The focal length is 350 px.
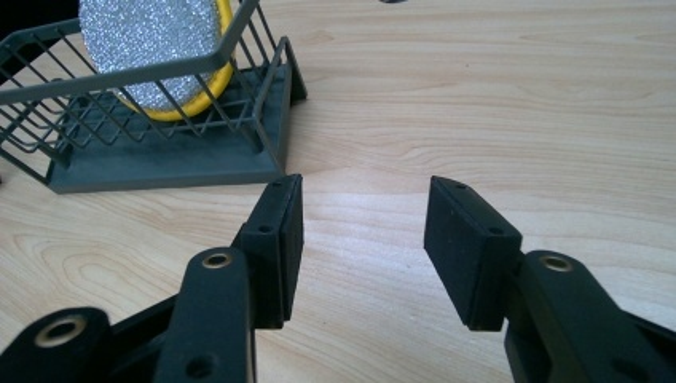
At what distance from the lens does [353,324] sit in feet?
0.59

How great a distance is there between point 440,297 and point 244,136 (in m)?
0.16

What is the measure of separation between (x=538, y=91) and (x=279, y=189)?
226 mm

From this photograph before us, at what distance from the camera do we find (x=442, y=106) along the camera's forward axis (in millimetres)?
258

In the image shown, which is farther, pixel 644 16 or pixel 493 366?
pixel 644 16

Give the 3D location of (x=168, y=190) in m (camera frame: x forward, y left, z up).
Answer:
(0.278, 0.136, 0.000)

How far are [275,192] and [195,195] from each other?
0.20 m

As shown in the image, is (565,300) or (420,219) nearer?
(565,300)

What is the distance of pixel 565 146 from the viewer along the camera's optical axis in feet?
0.69

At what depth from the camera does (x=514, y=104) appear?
0.792ft

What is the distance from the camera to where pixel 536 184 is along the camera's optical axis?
0.20 metres

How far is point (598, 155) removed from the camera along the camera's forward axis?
0.20 m

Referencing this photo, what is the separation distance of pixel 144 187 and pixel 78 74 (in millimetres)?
300

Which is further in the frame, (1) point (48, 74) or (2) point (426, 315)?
(1) point (48, 74)

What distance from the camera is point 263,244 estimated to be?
74mm

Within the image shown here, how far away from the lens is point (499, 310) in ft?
0.26

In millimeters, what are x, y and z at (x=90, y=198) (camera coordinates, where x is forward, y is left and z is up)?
(297, 213, -6)

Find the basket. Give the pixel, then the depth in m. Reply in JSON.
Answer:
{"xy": [158, 173], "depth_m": 0.272}
